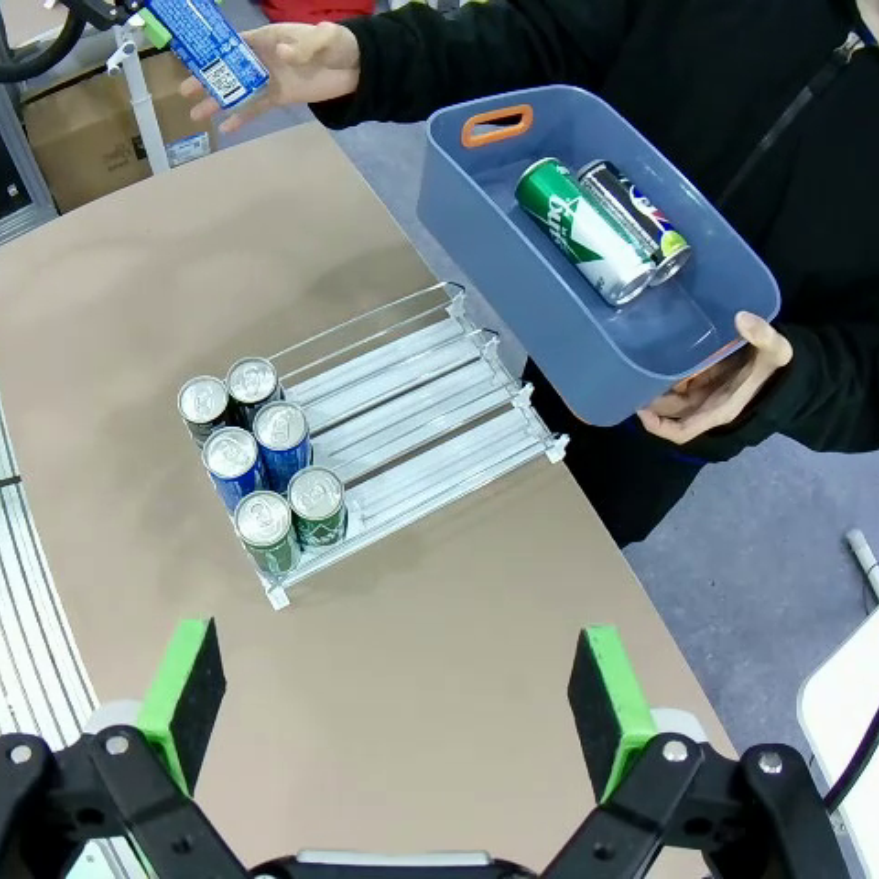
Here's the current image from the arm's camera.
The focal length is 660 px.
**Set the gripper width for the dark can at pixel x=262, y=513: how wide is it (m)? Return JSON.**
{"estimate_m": 0.046}

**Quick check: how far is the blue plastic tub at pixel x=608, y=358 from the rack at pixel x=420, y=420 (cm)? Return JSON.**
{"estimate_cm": 36.4}

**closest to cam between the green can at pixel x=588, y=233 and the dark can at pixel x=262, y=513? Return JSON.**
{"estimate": "green can"}

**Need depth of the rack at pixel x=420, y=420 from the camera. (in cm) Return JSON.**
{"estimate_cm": 77.2}

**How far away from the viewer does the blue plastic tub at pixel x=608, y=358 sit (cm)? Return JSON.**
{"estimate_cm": 42.6}

